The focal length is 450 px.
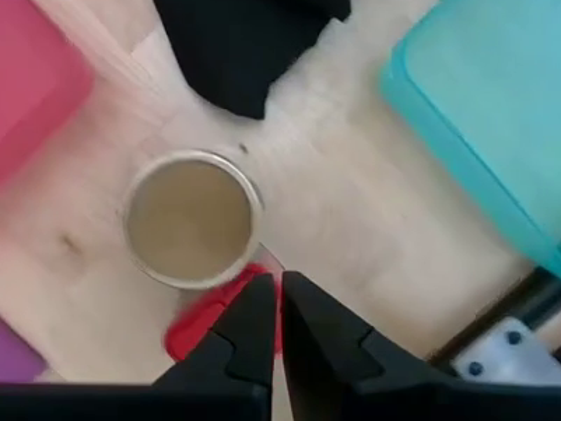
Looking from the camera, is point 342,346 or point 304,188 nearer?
point 342,346

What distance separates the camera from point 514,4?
0.29 metres

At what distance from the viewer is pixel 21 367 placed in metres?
0.28

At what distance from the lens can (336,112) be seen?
294 millimetres

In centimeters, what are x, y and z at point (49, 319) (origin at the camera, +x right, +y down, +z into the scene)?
(-15.7, 7.4, 29.1)

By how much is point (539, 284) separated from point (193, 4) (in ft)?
0.90

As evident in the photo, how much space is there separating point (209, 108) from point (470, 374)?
236 millimetres

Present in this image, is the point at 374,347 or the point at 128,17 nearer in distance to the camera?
the point at 374,347

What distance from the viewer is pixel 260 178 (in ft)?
0.96

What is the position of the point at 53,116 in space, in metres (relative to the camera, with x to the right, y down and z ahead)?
(-0.145, -0.060, 0.274)

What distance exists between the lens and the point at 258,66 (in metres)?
0.25

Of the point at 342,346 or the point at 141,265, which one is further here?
the point at 141,265

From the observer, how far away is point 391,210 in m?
0.31

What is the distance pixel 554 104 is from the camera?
30.7 centimetres

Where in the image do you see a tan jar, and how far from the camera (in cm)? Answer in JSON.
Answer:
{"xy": [192, 220], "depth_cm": 18.3}

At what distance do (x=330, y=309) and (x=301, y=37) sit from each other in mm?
207

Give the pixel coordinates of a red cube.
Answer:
[199,327]

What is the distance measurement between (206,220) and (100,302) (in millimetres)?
154

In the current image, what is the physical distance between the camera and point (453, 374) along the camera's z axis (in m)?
0.30
